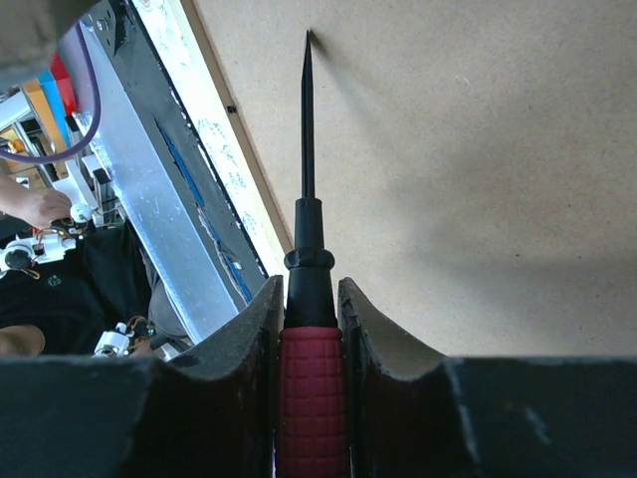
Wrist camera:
* **the screwdriver seen at (307, 199) distance from lens (centimeters):** 13.1
* **point (412, 414) distance from lens (centimeters):** 4.9
* **point (89, 285) distance from lens (centimeters):** 101.7
* **point (122, 178) distance from lens (centimeters):** 63.5
* **point (291, 68) distance from lens (centimeters):** 16.5
* **point (124, 282) distance from lens (centimeters):** 103.8
* **camera proximity point (602, 41) vs point (468, 59):** point (602, 41)
* **distance the screwdriver seen at (307, 199) to point (468, 59) (centimeters):** 6.2
